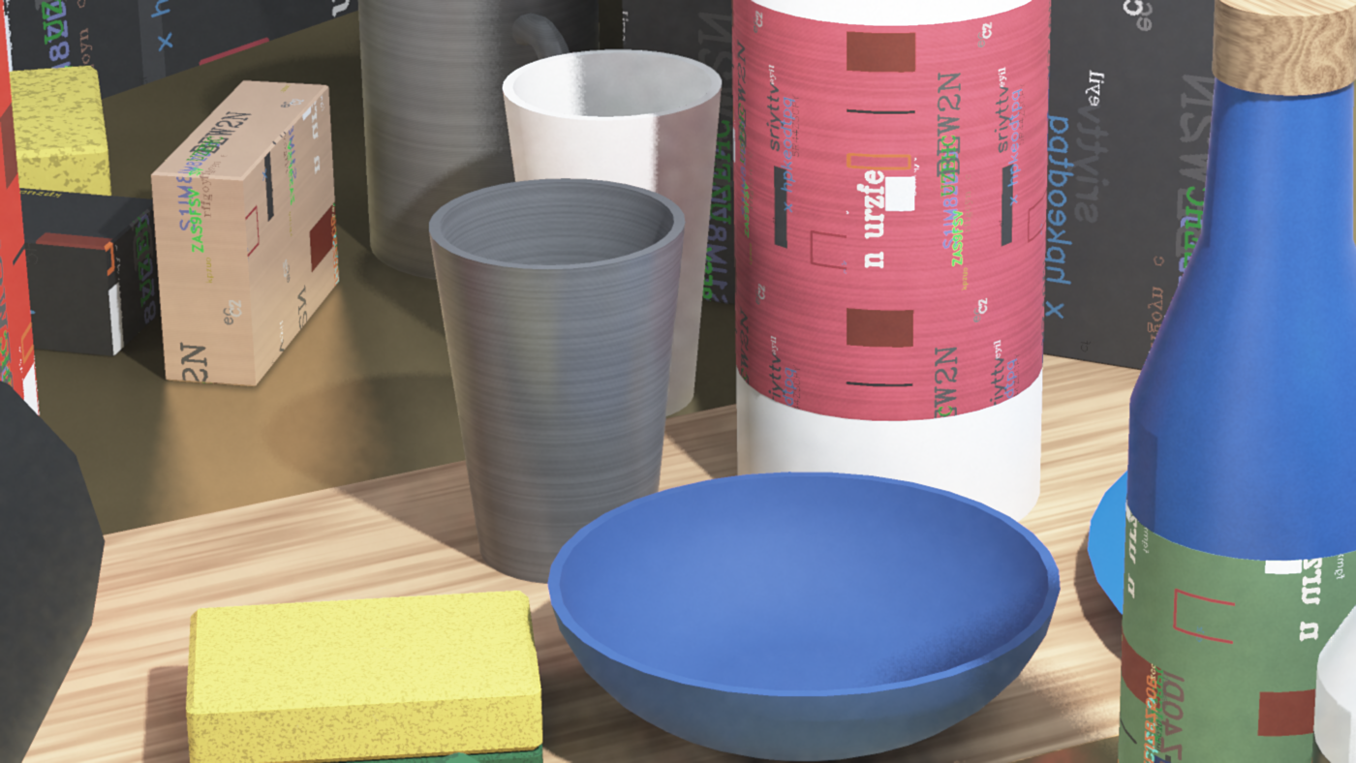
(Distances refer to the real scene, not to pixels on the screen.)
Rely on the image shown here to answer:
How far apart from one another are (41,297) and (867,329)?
303 millimetres

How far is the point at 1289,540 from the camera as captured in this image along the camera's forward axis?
0.831 metres

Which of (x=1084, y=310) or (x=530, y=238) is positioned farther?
(x=1084, y=310)

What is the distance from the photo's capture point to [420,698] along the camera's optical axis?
0.978m

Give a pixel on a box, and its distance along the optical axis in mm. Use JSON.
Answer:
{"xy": [245, 232], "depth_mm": 1202}

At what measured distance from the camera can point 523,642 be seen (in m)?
1.003

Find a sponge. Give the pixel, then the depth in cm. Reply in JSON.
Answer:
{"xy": [365, 681], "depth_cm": 98.4}

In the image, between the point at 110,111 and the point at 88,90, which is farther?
the point at 110,111

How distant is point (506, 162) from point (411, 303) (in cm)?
5.6

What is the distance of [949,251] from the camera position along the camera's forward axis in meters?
1.072

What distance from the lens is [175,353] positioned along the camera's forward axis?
4.013ft

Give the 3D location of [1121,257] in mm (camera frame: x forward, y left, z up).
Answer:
(1210, -136, 38)

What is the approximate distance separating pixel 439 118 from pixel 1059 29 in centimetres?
21.4

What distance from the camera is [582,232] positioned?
110.7 cm

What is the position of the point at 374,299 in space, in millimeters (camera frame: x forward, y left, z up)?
(1288, 100, 27)

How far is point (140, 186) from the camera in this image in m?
1.391

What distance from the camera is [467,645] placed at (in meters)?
1.002

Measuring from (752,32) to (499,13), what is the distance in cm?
21.1

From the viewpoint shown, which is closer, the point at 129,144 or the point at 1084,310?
the point at 1084,310
